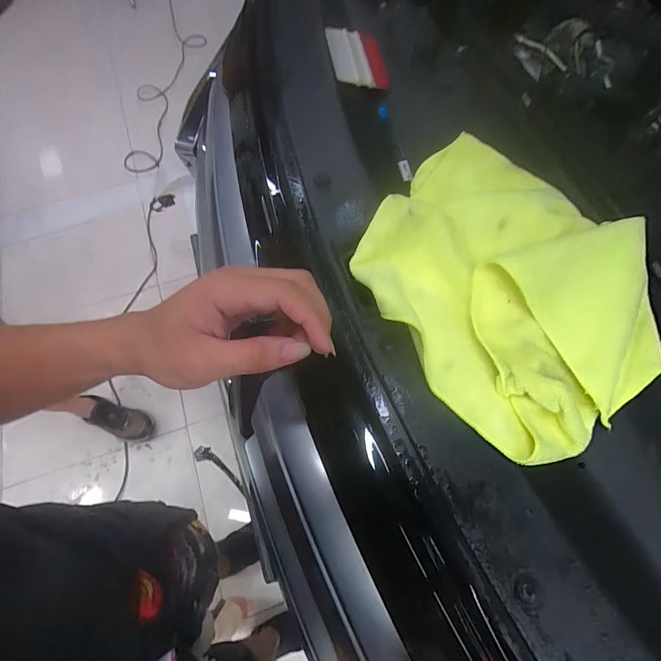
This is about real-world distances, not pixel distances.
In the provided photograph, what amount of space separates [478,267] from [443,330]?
0.206 feet

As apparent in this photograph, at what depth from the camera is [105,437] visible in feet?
4.332

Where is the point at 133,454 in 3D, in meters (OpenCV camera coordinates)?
(-0.645, 0.408, 1.297)

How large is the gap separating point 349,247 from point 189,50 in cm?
265.2

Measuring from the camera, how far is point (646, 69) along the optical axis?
48.0cm

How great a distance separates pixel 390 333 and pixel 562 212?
0.191 meters

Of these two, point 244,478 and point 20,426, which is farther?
point 20,426

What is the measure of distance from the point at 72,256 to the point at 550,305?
73.57 inches

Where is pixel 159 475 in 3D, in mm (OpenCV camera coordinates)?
(-550, 468, 1270)

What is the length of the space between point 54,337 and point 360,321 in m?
0.237

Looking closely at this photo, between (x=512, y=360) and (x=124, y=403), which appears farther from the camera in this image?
(x=124, y=403)

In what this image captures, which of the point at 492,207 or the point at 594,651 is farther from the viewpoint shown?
the point at 492,207

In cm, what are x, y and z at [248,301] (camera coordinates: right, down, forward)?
(-4.9, -1.7, 23.7)

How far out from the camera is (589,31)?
53.7 centimetres

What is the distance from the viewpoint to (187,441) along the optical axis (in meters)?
1.316

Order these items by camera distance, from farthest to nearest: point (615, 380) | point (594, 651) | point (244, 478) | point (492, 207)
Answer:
point (244, 478) → point (492, 207) → point (615, 380) → point (594, 651)

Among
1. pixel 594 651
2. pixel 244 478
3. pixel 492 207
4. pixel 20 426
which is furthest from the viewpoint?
pixel 20 426

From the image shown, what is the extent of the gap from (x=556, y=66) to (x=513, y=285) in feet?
1.461

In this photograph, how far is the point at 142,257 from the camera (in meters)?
1.793

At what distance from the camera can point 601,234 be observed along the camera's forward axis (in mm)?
331

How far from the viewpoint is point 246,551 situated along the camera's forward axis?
1161 mm

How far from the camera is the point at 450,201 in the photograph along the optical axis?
1.301 ft

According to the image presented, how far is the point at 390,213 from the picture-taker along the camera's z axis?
372 millimetres
